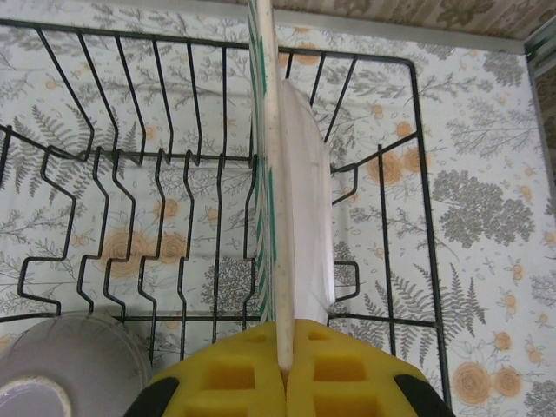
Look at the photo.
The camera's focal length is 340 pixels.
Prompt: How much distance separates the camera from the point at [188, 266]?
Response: The estimated depth of the point at [188, 266] from the camera is 32.1 cm.

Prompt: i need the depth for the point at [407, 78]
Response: The picture puts the point at [407, 78] at a depth of 40.9 cm.

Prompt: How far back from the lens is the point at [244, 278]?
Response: From the viewpoint of this photo, the point at [244, 278] is 32.7 cm away.

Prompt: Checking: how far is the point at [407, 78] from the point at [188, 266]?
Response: The point at [188, 266] lies at a distance from the point at [407, 78] of about 33.3 cm.

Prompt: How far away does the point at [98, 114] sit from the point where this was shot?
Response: The point at [98, 114] is at a depth of 33.9 cm.

